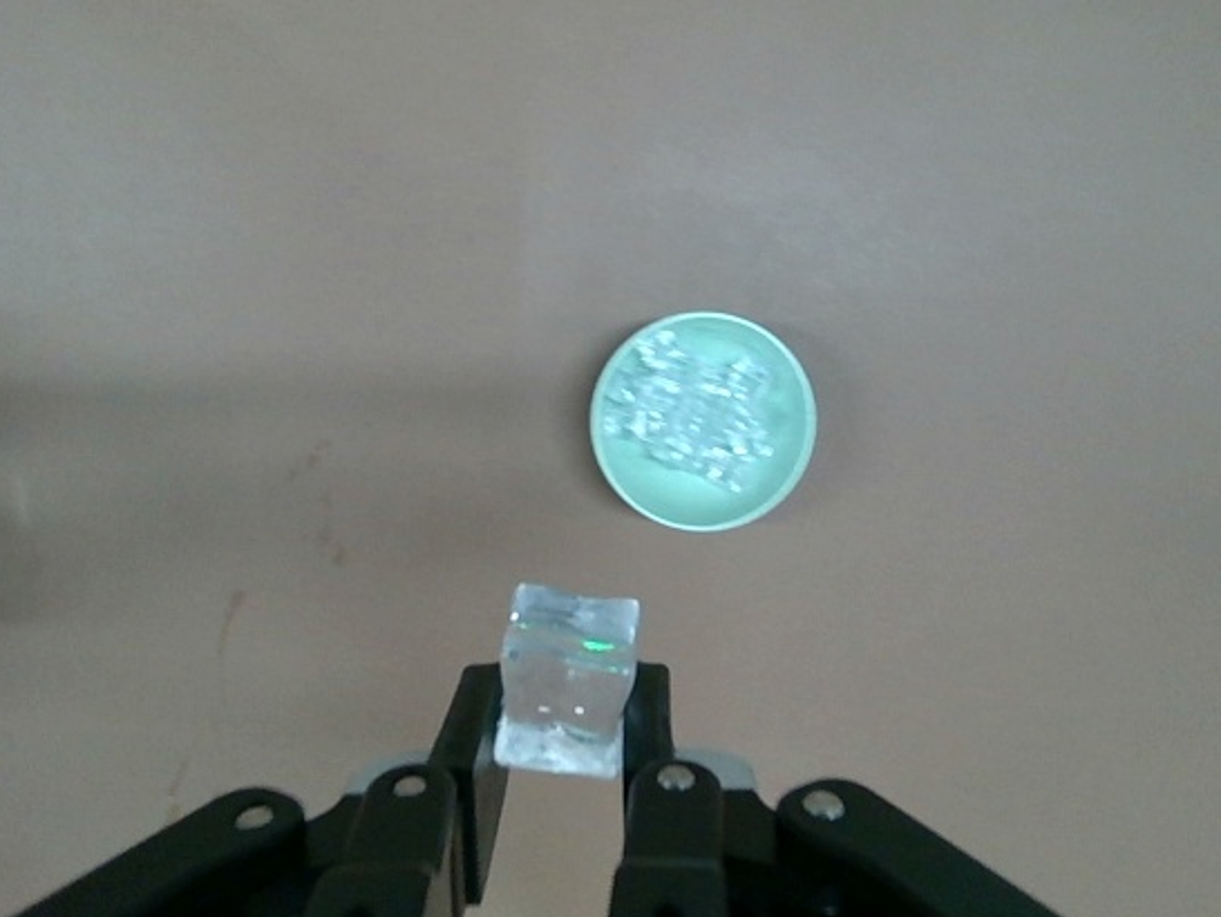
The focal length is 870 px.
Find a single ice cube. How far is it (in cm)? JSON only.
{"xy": [569, 678], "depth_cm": 14.3}
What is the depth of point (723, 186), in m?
0.559
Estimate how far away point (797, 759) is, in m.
0.610
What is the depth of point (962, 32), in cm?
54.7
